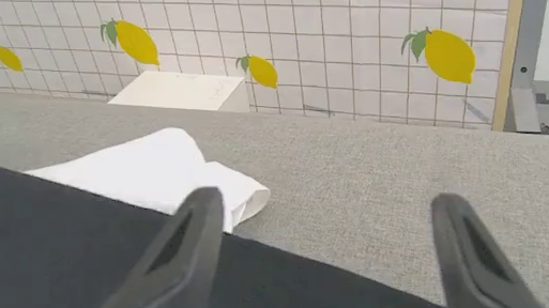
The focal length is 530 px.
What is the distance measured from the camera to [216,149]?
0.393m

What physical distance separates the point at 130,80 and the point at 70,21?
16.1cm

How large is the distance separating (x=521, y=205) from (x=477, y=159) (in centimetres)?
5.7

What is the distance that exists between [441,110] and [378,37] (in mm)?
170

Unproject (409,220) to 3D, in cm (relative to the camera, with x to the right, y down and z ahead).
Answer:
(7.8, 3.9, 30.0)

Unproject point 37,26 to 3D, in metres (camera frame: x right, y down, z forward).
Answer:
(-0.483, -0.262, 1.108)

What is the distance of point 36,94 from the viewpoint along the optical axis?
1.228 meters

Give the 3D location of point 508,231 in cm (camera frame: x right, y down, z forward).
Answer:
(13.0, 4.3, 28.4)

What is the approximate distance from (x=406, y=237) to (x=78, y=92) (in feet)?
3.370

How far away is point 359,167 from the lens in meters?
0.354

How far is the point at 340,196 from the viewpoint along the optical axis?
12.88 inches

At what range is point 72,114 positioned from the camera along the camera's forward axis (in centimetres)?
47.5

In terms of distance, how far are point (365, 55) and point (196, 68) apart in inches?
13.28

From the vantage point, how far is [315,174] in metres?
0.352

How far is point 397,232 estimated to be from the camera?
29.3 cm

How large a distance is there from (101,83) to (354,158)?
899 mm

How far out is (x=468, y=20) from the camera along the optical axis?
80.1 centimetres

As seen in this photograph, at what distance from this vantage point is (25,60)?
118.0cm
